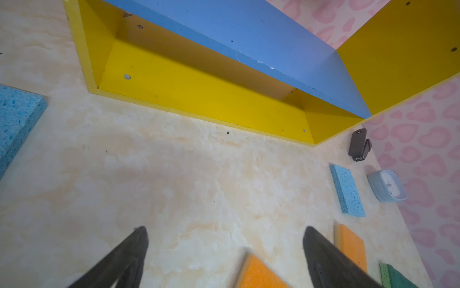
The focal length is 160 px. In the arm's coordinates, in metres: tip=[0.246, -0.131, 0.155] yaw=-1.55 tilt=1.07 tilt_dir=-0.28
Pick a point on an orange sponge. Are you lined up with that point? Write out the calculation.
Orange sponge: pixel (256, 276)
Where the gripper would land if lowered straight down: (167, 241)
Error right in the image ≈ 0.120 m
Error up in the image ≈ -0.040 m
Image right, in the arm's axes = (cos(yaw), sin(yaw)) = (cos(-1.55), sin(-1.55)) = (0.021, -1.000)
Image up, in the arm's axes = (-sin(yaw), cos(yaw)) = (1.000, 0.021)
Move = error right × image right + error up × image up = 0.120 × (0.021, -1.000) + (-0.040) × (1.000, 0.021) = (-0.037, -0.121) m
New position = tip + move = (0.246, -0.131) + (-0.037, -0.121) = (0.209, -0.252) m
Distance to move = √((-0.037)² + (-0.121)²) = 0.127 m
Lined up (within 0.02 m)? 0.127 ≥ 0.02, so no
